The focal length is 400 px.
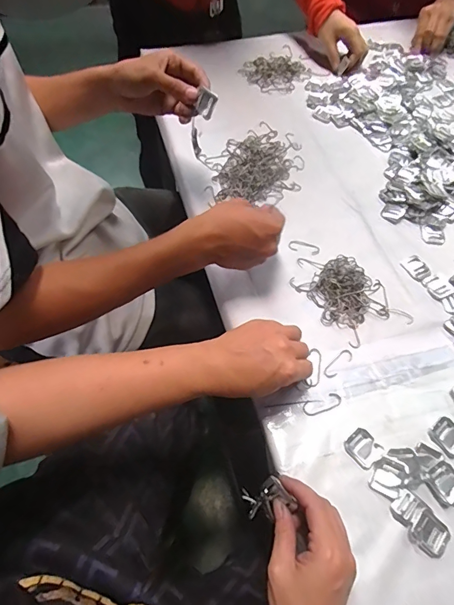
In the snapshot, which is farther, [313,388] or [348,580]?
[313,388]

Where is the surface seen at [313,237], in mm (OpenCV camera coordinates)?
(121, -92, 567)

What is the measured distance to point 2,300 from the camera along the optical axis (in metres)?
0.32

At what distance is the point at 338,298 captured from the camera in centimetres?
50.5

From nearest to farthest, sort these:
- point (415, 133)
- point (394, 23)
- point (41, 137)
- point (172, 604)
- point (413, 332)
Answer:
point (172, 604) → point (413, 332) → point (41, 137) → point (415, 133) → point (394, 23)

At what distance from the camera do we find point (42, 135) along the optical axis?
21.80 inches

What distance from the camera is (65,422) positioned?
1.062ft

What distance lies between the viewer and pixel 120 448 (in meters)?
0.47

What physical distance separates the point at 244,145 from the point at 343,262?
28.1cm

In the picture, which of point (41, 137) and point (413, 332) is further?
point (41, 137)

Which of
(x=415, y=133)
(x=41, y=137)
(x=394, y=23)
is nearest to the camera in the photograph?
(x=41, y=137)

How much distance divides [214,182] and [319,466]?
1.402 ft

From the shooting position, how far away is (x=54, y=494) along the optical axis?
1.387 feet

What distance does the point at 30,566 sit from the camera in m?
0.37

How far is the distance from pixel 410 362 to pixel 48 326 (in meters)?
0.40

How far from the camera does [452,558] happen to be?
370 mm

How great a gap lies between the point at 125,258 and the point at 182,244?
59 millimetres

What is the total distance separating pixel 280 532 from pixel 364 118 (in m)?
0.67

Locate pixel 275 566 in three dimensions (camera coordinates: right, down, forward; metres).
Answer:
(0.040, 0.216, 0.328)

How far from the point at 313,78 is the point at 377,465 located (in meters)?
0.72

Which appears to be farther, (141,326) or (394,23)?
(394,23)

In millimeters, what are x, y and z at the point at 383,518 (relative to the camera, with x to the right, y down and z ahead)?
(149, 205, 382)

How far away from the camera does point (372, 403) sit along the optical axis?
44.3 centimetres
